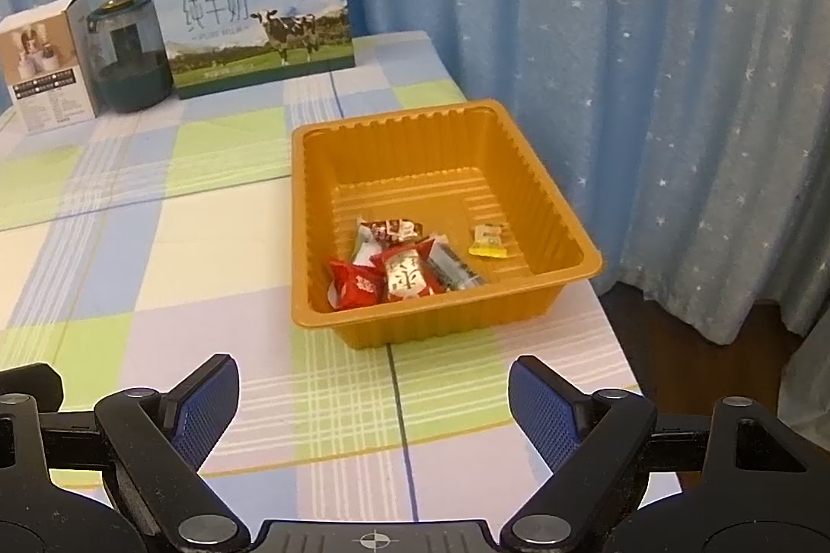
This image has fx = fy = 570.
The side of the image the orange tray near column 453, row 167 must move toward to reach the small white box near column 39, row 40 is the left.
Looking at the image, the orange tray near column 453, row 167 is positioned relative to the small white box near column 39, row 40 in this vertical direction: down.
